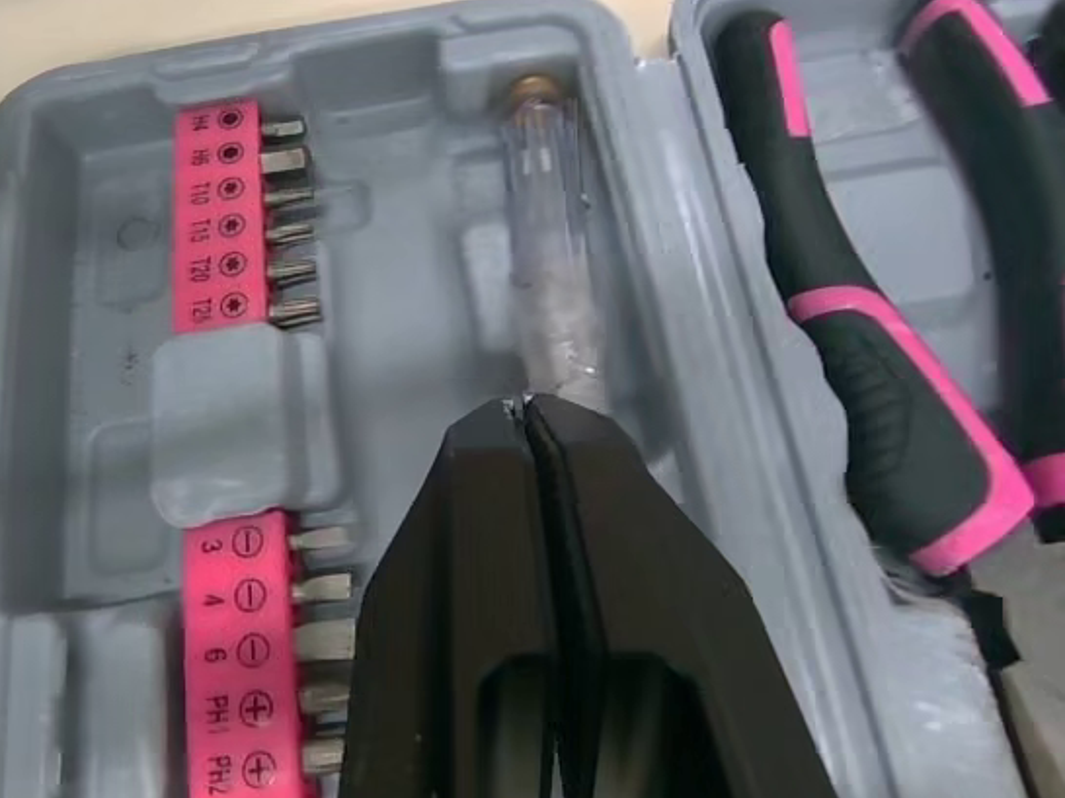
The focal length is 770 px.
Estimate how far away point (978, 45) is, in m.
0.132
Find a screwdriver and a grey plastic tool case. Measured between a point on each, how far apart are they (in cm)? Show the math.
Screwdriver: pixel (937, 488), depth ≈ 10.5 cm
Grey plastic tool case: pixel (57, 640), depth ≈ 11.1 cm
Offset across the image ≈ 12.7 cm
Depth offset = 11.1 - 10.5 = 0.6 cm
Total distance = √(offset across the image² + depth offset²) = √(12.7² + 0.6²) = 12.7 cm
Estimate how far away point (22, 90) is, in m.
0.140
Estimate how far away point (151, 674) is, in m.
0.111
